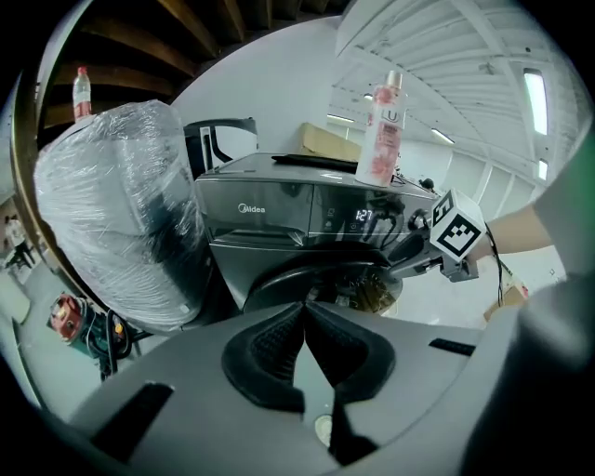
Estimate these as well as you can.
<question>the door at pixel x=306, y=274 or point x=347, y=110 nearer to camera</question>
<answer>Of the two, the door at pixel x=306, y=274 and point x=347, y=110, the one nearest the camera is the door at pixel x=306, y=274.</answer>
<question>How far from the camera would you say point x=310, y=132 is?</question>
<answer>The z-distance from the camera to point x=310, y=132 is 34 inches.</answer>
<question>Now determine: point x=375, y=200 or point x=254, y=280, which is farther from the camera?</question>
<answer>Of point x=375, y=200 and point x=254, y=280, the one with the larger depth is point x=254, y=280.</answer>
<question>Would point x=304, y=244 be farther from the viewpoint than point x=264, y=150? Yes or no?</question>
<answer>no</answer>
<question>I want to know how far point x=237, y=224 is from the camera.</question>
<answer>Seen from the camera, point x=237, y=224 lies at a depth of 10 inches.</answer>
<question>Report the point-to-point distance between the door at pixel x=306, y=274 and point x=375, y=200.</question>
<answer>Measured in 3D, the distance from the door at pixel x=306, y=274 to point x=375, y=200 is 8 inches.</answer>
<question>What distance separates point x=347, y=110 from point x=237, y=224?</question>
<answer>The segment joining point x=347, y=110 and point x=237, y=224 has a length of 197 inches.</answer>
